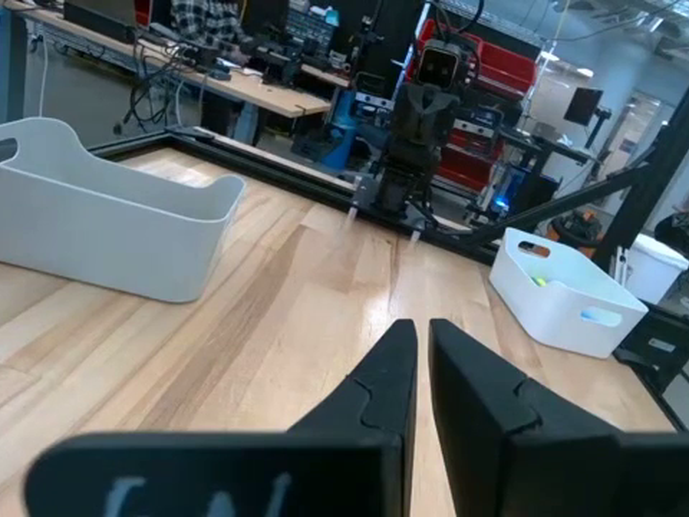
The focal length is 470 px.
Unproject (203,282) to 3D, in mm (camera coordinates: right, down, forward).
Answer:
(-120, 20, 407)

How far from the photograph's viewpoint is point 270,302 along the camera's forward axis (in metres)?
0.447

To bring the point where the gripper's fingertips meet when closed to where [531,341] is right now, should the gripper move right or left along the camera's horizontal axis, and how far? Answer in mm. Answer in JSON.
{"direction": "right", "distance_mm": 210}

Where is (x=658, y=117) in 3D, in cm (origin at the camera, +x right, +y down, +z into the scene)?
(256.7, -116.1, 359.4)

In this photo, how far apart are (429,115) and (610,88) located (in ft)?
13.150

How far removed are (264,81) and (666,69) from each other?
332.4cm

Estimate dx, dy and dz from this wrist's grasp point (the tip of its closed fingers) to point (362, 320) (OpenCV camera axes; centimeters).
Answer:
(0.0, 4.3, 36.1)

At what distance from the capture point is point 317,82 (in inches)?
116.31

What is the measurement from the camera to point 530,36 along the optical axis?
3.704 m

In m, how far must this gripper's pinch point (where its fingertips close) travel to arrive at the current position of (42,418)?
0.253

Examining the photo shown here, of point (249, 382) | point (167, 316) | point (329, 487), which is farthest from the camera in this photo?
point (167, 316)

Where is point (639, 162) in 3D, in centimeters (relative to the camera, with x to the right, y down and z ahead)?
(44.6, -14.5, 66.6)

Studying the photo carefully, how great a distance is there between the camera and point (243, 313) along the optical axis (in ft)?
1.366

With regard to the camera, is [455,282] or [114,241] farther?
[455,282]

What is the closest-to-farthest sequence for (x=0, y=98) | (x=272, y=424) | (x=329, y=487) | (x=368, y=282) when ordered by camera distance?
(x=329, y=487), (x=272, y=424), (x=368, y=282), (x=0, y=98)

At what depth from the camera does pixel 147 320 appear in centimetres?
37.0

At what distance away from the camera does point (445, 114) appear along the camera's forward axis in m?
0.554

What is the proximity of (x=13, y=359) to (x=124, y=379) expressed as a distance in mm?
63

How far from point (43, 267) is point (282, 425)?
0.745ft

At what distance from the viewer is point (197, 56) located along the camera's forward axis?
6.593 ft

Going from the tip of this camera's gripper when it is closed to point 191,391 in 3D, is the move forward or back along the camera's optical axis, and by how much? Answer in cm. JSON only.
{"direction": "forward", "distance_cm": 20.9}

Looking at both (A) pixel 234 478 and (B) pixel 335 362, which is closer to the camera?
(A) pixel 234 478

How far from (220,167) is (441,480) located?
594mm

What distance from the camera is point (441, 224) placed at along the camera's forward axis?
2.593 feet

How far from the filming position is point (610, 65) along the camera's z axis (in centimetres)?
368.3

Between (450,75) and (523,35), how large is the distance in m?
3.786

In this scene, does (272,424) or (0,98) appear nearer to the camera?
(272,424)
